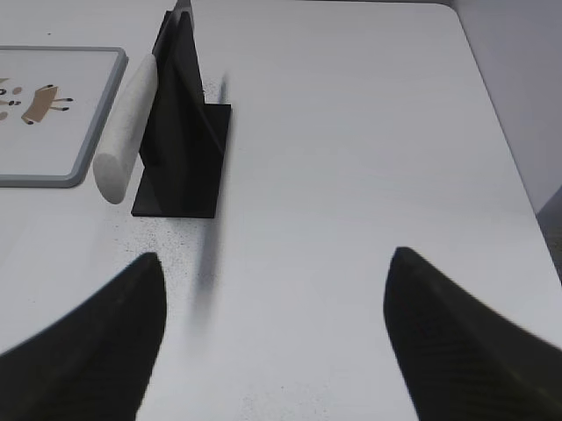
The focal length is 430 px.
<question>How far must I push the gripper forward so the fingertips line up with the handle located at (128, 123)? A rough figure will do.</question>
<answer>Moving straight along its axis, the tool tip reaches the level of the handle located at (128, 123) after 0.17 metres.</answer>
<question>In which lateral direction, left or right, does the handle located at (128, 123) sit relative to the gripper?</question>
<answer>In this image, the handle located at (128, 123) sits on the gripper's left.</answer>
